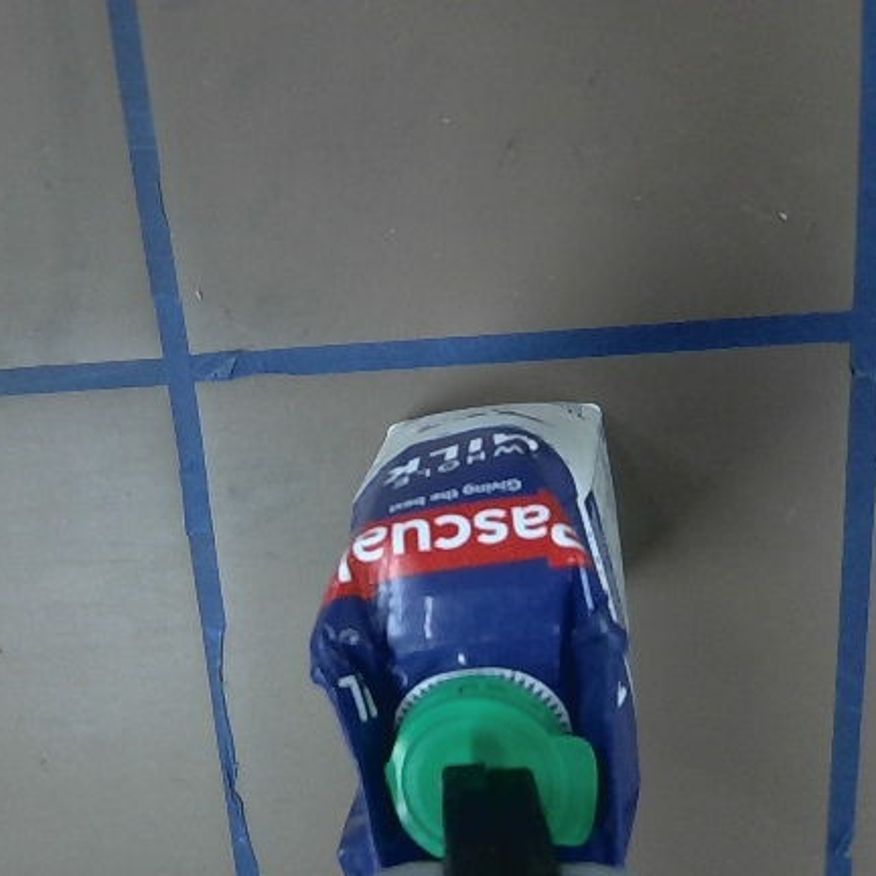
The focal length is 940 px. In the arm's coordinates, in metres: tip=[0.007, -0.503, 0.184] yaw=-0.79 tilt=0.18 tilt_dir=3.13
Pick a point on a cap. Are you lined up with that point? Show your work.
Cap: at (487, 761)
Where the gripper would land: (519, 533)
Gap right in the image ≈ 0.000 m
Gap up in the image ≈ 0.016 m (as if seen from straight overhead; perspective puts the point's pixel below the landing spot)
Image right, in the arm's axes = (cos(yaw), sin(yaw)) = (cos(-0.79), sin(-0.79)) = (0.704, -0.710)
Image up, in the arm's axes = (-sin(yaw), cos(yaw)) = (0.710, 0.704)
Move = gap right · image right + gap up · image up = 0.000 · (0.704, -0.710) + 0.016 · (0.710, 0.704) = (0.011, 0.011) m
Target = tip + move = (0.007, -0.503) + (0.011, 0.011) = (0.018, -0.492) m
Distance to move = √(0.011² + 0.011²) = 0.016 m
Lined up (within 0.02 m)? 0.016 < 0.02, so yes
